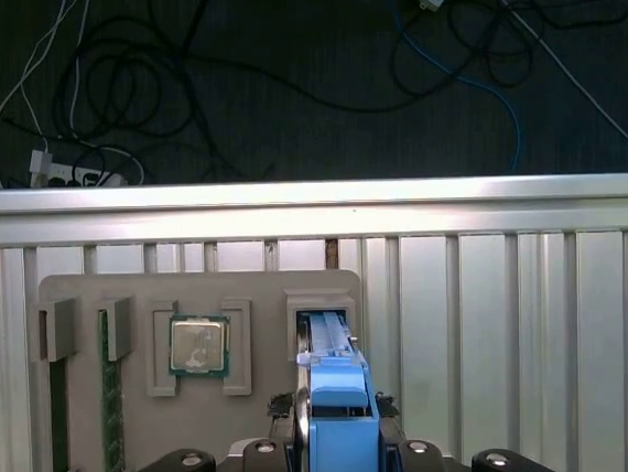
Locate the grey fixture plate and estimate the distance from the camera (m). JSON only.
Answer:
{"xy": [267, 287], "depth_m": 0.276}

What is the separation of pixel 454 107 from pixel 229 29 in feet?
1.93

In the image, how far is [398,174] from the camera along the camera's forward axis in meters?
1.09

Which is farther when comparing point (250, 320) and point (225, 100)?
point (225, 100)

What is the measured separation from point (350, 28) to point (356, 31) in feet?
0.05

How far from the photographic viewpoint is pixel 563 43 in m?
1.10

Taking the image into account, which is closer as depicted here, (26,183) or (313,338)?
(313,338)

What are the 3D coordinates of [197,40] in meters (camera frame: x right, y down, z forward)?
(-0.287, -0.482, 1.076)

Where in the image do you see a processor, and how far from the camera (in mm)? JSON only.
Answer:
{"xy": [197, 344], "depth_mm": 263}

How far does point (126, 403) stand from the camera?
27.2 cm

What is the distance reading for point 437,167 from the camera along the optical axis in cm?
109.4

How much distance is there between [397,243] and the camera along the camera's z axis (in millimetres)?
288

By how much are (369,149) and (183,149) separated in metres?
0.46

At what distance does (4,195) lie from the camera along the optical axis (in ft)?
0.91

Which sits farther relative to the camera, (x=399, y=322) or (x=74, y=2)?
(x=74, y=2)

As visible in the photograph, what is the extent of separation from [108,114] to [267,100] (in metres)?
0.40

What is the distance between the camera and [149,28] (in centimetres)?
107.6

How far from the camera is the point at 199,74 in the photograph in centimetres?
107.7

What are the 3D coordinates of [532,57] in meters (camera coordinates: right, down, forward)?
(0.546, -0.444, 1.101)
